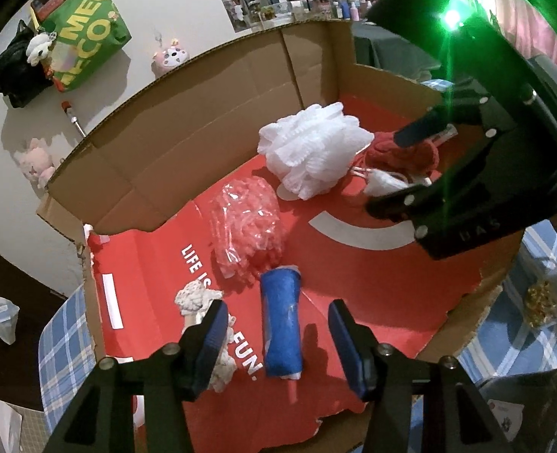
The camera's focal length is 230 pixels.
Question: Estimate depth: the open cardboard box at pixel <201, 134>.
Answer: Around 8.5 inches

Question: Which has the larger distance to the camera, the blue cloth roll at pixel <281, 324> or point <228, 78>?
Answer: Point <228, 78>

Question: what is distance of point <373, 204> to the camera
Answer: Around 5.8 inches

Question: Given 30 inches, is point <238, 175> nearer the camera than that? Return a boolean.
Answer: True

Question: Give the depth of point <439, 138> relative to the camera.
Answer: Around 7.1 inches

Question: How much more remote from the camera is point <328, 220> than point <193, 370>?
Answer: Around 5.0 inches

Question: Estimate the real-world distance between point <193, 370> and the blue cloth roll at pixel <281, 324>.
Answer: Around 3.2 inches

